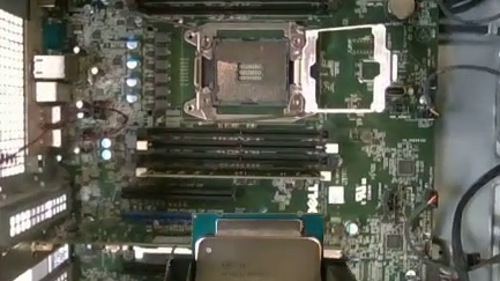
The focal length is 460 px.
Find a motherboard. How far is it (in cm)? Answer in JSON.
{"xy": [248, 83], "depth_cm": 35.6}
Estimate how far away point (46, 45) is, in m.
0.35
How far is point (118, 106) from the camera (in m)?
0.36
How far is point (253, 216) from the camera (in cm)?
16.7
